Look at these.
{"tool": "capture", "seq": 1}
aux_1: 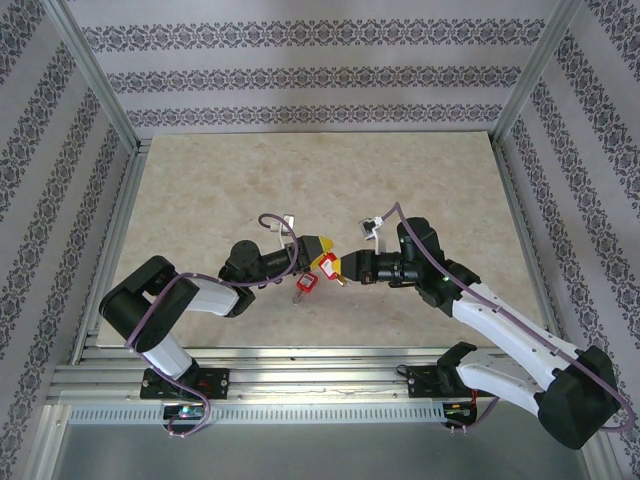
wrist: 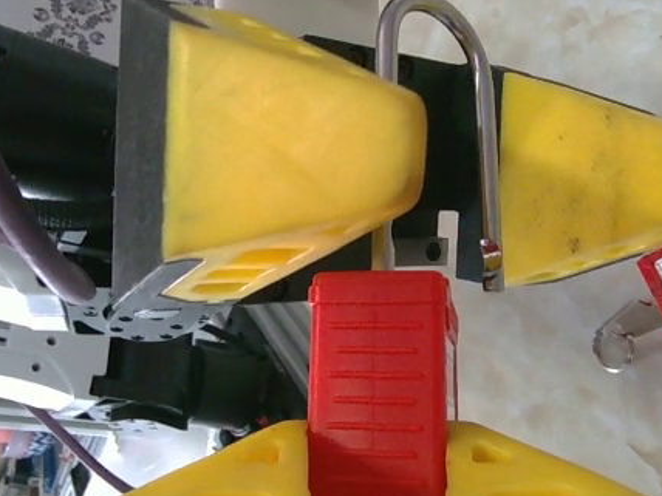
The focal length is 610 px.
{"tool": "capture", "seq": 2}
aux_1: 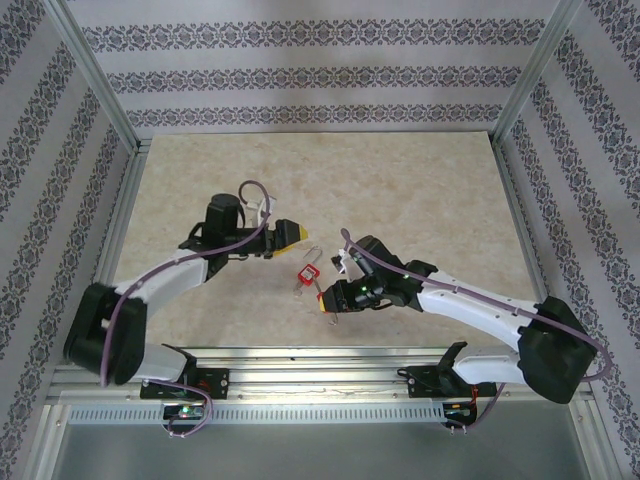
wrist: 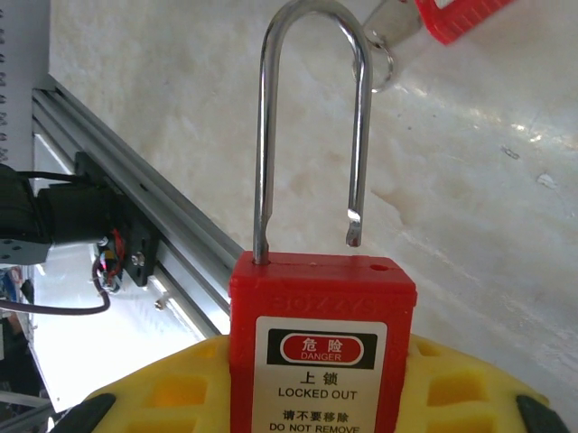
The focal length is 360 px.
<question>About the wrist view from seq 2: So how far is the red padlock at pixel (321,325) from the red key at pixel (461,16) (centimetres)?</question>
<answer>12.5</answer>
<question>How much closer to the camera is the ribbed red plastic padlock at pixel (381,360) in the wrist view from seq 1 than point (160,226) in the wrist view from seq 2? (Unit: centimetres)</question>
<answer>24.8</answer>
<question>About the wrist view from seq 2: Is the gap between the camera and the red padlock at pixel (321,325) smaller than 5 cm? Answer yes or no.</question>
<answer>No</answer>
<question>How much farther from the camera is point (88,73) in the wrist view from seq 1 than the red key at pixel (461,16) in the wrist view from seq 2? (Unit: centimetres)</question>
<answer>7.2</answer>
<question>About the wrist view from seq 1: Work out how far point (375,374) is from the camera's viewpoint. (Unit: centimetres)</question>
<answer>8.5</answer>
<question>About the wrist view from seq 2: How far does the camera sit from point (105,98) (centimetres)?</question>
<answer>37.9</answer>
